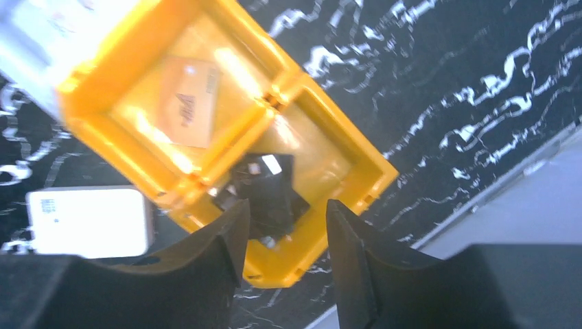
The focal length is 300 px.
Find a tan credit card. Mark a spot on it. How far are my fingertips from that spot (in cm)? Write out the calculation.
Where the fingertips would meet: pixel (275, 202), depth ≈ 14.9 cm
Tan credit card: pixel (191, 77), depth ≈ 29.6 cm
Ahead = object depth - fingertip depth = 29.6 - 14.9 = 14.7 cm
Right of the fingertips ≈ -9.2 cm
Down from the fingertips ≈ -10.8 cm
Total distance = √(ahead² + right² + down²) = √(14.7² + (-9.2)² + (-10.8)²) = 20.4 cm
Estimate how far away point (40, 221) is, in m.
0.285
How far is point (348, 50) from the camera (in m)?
0.313
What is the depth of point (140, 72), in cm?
28.4
